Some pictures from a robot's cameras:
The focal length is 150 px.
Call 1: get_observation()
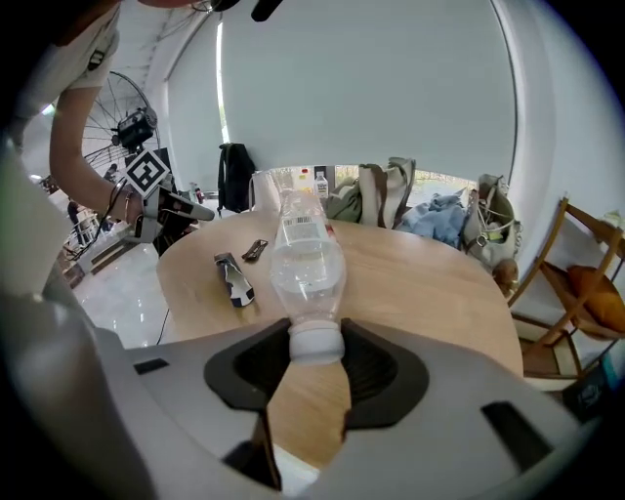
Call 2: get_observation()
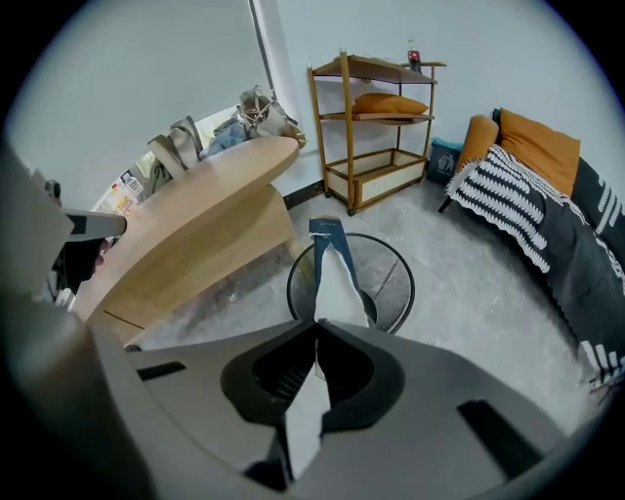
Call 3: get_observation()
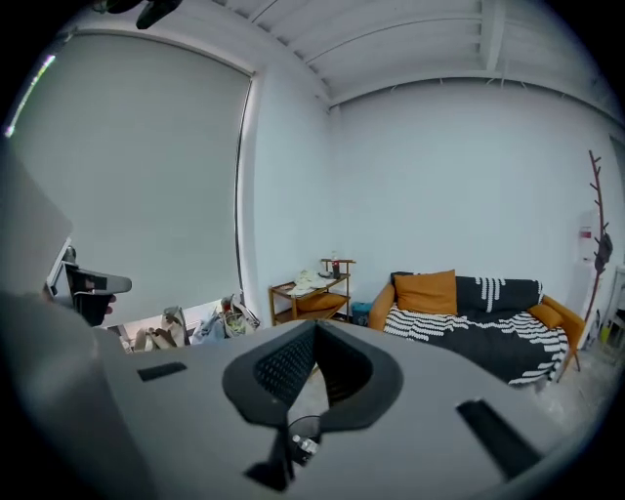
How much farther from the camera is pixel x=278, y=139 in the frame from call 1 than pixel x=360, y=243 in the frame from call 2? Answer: 39.1 cm
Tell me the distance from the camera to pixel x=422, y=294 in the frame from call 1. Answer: Around 21.3 cm
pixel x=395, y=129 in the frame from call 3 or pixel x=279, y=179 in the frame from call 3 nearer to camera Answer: Pixel x=279, y=179 in the frame from call 3
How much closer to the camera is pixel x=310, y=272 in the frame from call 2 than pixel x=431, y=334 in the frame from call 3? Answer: 44.3 cm
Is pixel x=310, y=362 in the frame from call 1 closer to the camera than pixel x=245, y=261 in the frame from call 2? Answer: Yes
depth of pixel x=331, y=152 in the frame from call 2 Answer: Around 77.8 cm
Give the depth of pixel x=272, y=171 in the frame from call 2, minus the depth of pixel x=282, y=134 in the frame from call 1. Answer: -53.7 cm
